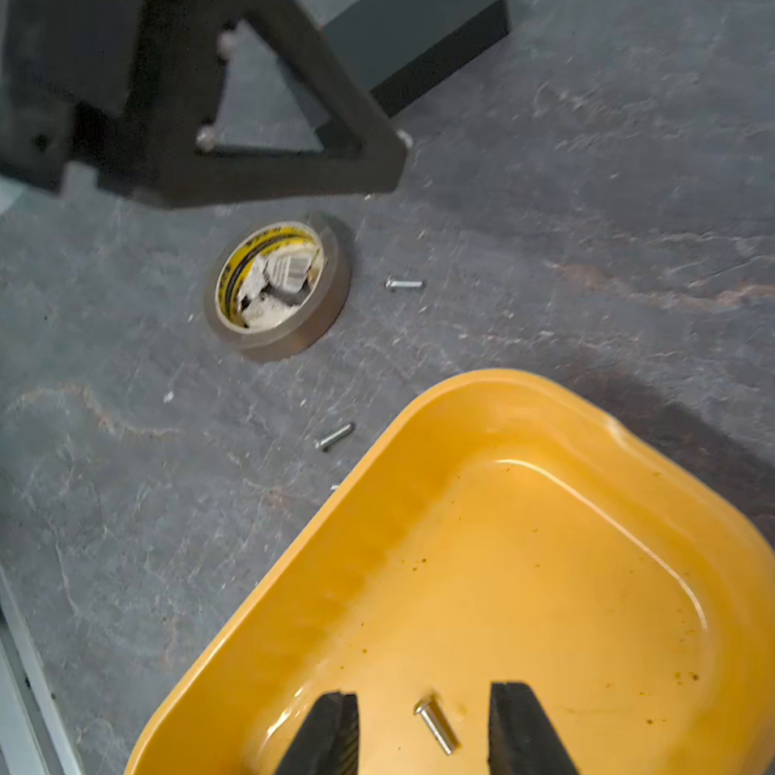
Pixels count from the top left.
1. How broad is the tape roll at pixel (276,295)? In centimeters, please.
About 10.2 cm
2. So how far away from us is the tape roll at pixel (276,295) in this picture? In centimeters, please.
About 37.2 cm
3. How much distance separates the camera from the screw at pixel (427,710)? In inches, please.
About 9.6 in
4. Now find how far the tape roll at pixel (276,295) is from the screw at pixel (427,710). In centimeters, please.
About 26.0 cm
